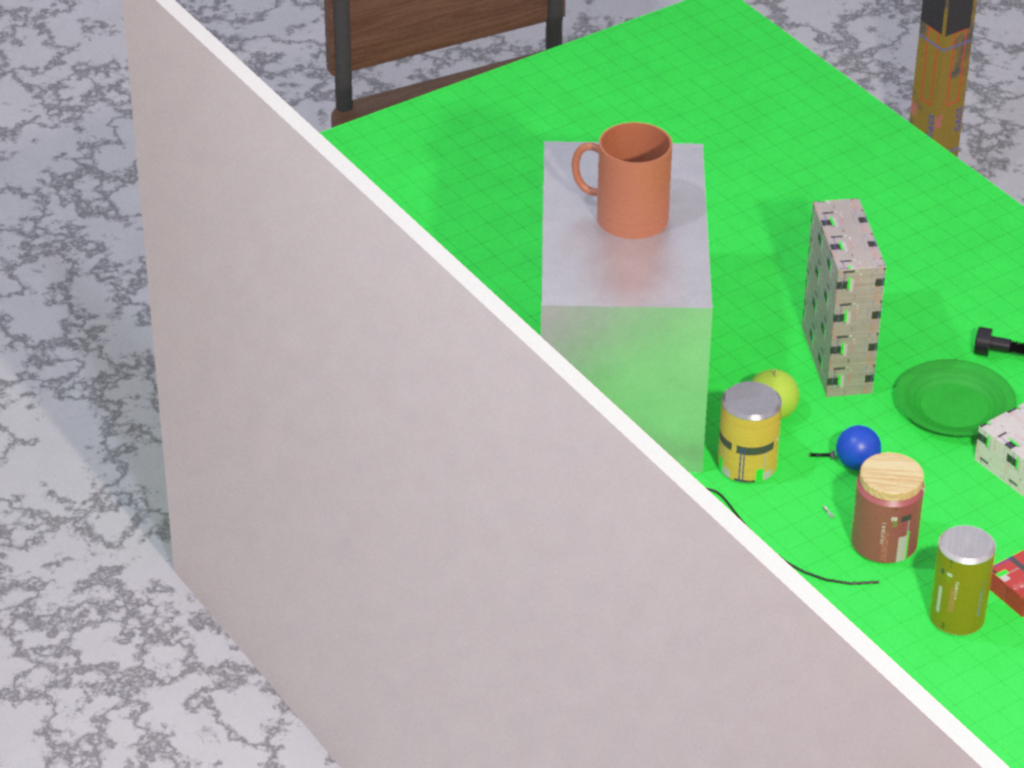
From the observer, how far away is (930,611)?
3455 millimetres

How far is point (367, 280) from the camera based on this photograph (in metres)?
3.577

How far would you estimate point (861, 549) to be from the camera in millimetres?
3538

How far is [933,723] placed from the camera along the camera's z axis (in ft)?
9.279

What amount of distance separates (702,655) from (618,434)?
25.7 cm

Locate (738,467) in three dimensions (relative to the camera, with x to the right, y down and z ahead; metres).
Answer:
(0.280, 0.103, 3.634)

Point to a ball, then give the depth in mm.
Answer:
(857,446), 3635 mm

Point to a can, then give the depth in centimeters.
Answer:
(749, 432), 359.5 centimeters

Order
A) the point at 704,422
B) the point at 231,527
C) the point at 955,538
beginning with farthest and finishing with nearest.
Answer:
1. the point at 231,527
2. the point at 704,422
3. the point at 955,538

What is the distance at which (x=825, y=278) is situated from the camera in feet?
12.237

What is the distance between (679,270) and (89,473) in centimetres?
152.2

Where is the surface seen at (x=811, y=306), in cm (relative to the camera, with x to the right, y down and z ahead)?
(39.0, -10.1, 382.5)

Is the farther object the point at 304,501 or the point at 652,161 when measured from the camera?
the point at 304,501

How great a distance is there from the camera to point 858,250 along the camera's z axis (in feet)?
12.089

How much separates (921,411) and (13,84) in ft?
8.131

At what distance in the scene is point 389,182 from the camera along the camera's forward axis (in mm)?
4147

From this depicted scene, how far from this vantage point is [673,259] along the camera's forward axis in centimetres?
357.9

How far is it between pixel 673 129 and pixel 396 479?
820mm

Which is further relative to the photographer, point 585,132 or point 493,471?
point 585,132
